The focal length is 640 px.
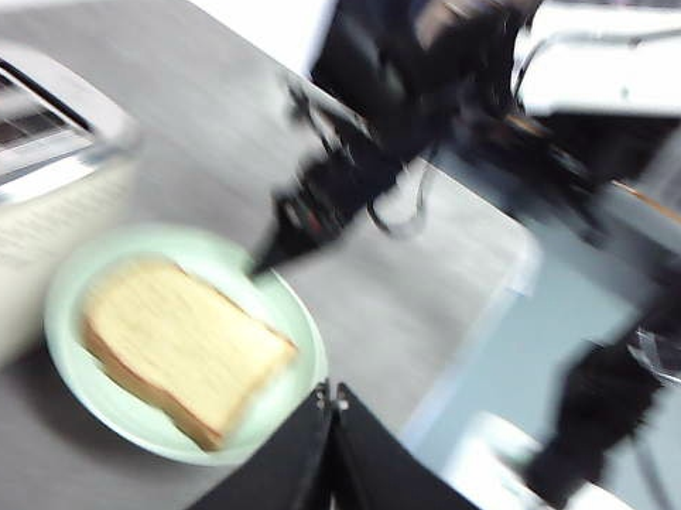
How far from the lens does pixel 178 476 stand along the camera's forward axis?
482 mm

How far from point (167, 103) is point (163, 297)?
1.434 ft

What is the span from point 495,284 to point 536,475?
1.002ft

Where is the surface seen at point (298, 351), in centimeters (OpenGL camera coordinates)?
(-3.7, -8.6, -56.7)

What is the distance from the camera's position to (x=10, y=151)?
1.367 ft

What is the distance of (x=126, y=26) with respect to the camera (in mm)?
1017

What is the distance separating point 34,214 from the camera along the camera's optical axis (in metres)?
0.416

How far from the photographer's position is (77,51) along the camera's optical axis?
90.3 centimetres

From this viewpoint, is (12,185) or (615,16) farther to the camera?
(615,16)

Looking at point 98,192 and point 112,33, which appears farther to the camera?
point 112,33

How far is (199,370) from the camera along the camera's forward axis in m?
0.502

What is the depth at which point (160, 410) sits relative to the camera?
1.614ft

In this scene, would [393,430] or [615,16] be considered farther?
[393,430]

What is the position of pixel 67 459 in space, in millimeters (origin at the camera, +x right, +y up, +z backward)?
(-200, -150, -464)

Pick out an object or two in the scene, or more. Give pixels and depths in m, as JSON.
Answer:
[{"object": "plate", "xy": [293, 317], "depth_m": 0.584}]

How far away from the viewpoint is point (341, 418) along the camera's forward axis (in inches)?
4.37

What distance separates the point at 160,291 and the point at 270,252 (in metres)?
0.099

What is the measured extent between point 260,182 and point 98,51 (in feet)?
1.080
